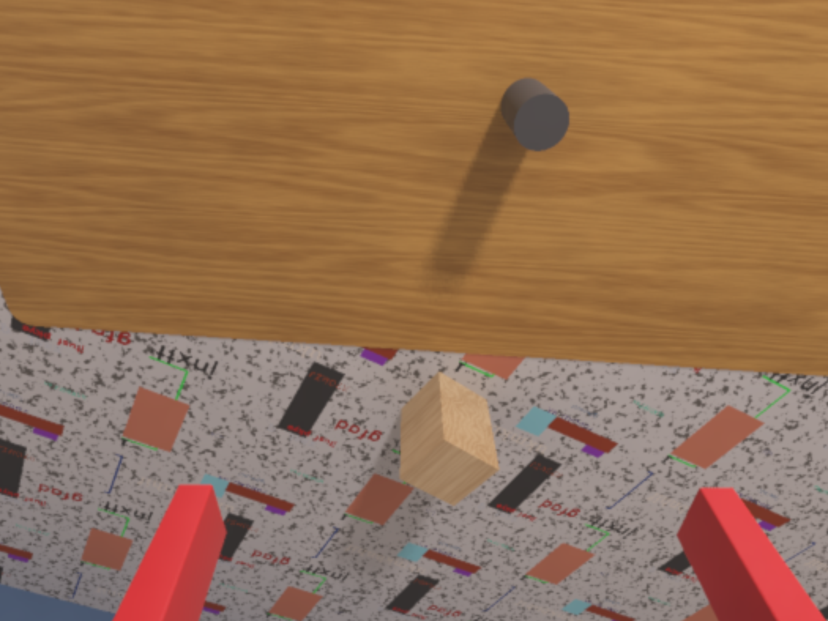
Operator: How should I move, left or right, to get my gripper in line with the cylinder? Tell me briefly.
Robot: My answer: right.
Operator: From the camera, how far is the cylinder? Tell me briefly.
Robot: 21.8 cm, roughly.
Operator: Looking at the image, is the spot at pixel x=185, y=368 situated on the gripper's left or right? Tell me briefly.
Robot: That's left.
Operator: How much lateral travel brings the tool tip in line with the spot at pixel x=753, y=478? Tell me briefly.
Robot: Looks like 25.7 cm to the right.
Operator: How much does the wrist need to advance for the fingertips to be even with the block? Tell me briefly.
Robot: Approximately 14.8 cm.
